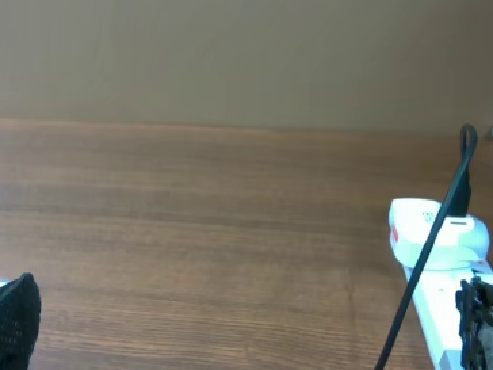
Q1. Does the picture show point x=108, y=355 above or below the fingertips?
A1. Below.

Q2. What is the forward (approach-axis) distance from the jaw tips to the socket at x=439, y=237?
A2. Roughly 0.20 meters.

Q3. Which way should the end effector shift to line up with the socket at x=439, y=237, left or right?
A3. Right.

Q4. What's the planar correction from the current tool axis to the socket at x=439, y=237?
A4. Right: 0.14 meters, down: 0.13 meters.

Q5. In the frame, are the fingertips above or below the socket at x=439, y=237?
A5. Below.

